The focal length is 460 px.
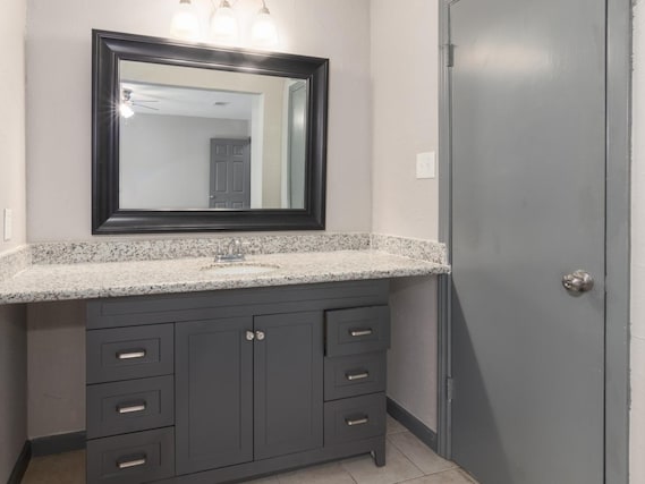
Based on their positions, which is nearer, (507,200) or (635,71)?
(635,71)

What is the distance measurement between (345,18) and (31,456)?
2.59 metres

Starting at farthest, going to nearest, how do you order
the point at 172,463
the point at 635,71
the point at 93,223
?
the point at 93,223, the point at 172,463, the point at 635,71

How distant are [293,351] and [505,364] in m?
0.77

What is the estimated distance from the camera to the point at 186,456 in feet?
5.27

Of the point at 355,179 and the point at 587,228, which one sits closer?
the point at 587,228

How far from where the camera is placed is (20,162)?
178 centimetres

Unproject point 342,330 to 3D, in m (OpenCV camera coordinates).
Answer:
(0.08, 0.35, 1.80)

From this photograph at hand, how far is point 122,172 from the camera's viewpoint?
2.00 metres

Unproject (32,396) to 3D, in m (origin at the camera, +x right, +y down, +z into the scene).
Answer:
(-1.26, 0.67, 1.94)

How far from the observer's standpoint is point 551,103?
1.45 metres

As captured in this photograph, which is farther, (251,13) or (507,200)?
(251,13)

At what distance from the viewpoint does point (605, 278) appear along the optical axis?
4.25 ft

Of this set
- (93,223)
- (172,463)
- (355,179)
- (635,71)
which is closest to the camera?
(635,71)

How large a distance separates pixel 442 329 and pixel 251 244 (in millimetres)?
983

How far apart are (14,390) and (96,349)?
1.84 ft

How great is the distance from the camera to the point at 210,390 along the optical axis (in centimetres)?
163

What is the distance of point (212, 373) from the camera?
163 cm

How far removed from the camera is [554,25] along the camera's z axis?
4.71 feet

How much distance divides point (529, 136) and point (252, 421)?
140 cm

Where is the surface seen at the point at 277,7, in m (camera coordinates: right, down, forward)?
(-0.23, -1.19, 2.30)

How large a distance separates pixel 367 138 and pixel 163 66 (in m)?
1.10

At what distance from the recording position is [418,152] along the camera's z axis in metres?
2.11
